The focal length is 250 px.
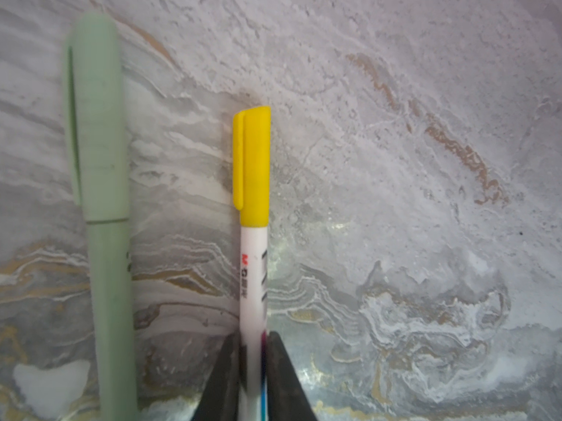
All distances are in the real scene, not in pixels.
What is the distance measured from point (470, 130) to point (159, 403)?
0.188 meters

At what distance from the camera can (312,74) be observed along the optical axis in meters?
0.107

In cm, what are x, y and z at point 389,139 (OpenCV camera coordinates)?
(5.1, -3.2, 12.4)

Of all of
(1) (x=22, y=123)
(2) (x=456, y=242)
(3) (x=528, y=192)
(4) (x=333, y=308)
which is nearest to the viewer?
(1) (x=22, y=123)

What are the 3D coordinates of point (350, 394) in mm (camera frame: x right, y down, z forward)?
(31, 79, 121)

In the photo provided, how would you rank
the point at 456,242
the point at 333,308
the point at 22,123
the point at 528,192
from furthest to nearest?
the point at 528,192, the point at 456,242, the point at 333,308, the point at 22,123

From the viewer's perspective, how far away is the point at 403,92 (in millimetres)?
127

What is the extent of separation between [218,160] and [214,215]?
2.0 cm

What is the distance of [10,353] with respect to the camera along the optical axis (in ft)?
0.231

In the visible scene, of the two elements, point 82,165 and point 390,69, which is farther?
point 390,69

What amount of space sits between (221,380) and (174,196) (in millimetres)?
57

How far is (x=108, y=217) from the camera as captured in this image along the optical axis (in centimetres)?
7.0

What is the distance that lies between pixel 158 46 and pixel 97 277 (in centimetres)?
7.6

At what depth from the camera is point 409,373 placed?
13.4 centimetres

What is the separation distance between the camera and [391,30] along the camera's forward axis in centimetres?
12.3

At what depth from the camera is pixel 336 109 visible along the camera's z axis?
0.113m

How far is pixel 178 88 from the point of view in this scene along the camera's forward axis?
0.283ft

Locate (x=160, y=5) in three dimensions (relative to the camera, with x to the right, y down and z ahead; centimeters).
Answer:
(-4.3, -6.9, 8.3)

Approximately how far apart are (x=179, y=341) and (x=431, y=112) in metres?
0.152

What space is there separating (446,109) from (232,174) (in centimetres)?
11.8

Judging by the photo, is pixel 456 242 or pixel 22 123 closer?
pixel 22 123

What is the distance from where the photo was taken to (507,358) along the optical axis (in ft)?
0.534

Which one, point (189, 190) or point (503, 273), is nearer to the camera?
point (189, 190)
